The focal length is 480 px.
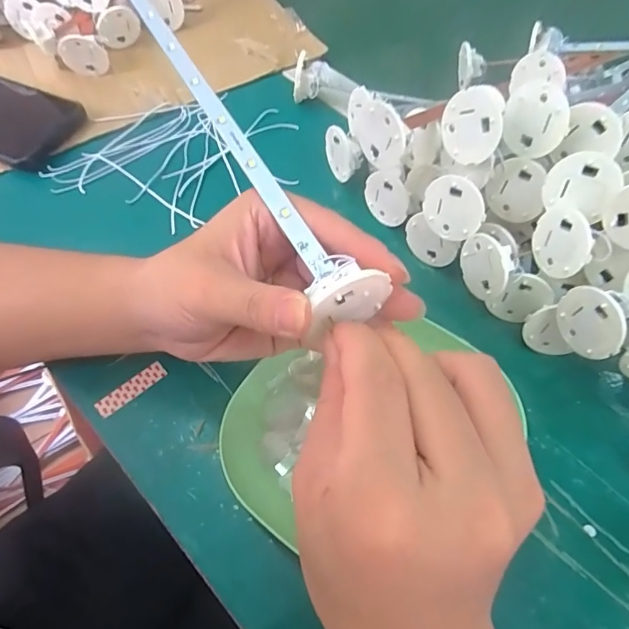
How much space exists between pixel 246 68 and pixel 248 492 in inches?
15.14

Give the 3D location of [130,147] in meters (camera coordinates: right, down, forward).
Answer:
(-0.150, -0.135, 0.410)

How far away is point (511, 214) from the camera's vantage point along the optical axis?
1.007 ft

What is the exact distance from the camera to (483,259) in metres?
0.281

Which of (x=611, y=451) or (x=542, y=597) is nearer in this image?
(x=542, y=597)

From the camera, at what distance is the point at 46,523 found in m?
0.448

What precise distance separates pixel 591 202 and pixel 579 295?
2.19 inches

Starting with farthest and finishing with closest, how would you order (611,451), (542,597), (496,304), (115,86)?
1. (115,86)
2. (496,304)
3. (611,451)
4. (542,597)

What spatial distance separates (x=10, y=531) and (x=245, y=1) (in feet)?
1.866

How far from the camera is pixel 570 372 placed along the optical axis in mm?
287

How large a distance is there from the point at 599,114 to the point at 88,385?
0.334 m

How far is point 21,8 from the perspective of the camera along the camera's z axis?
1.545ft

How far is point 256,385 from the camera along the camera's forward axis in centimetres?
27.9

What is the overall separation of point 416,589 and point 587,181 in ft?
0.768

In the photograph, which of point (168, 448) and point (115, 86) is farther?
point (115, 86)

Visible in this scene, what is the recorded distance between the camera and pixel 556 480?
25.4cm

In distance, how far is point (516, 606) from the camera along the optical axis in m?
0.226

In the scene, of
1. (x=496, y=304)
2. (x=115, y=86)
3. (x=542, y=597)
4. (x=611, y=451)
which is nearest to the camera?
(x=542, y=597)

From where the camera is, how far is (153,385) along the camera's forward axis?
0.296 m

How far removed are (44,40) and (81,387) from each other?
33.3 cm

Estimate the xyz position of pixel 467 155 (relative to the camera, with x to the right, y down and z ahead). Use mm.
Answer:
(88, -90, 280)

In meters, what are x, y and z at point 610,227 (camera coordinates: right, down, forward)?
(0.158, -0.045, 0.254)

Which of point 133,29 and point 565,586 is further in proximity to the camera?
point 133,29
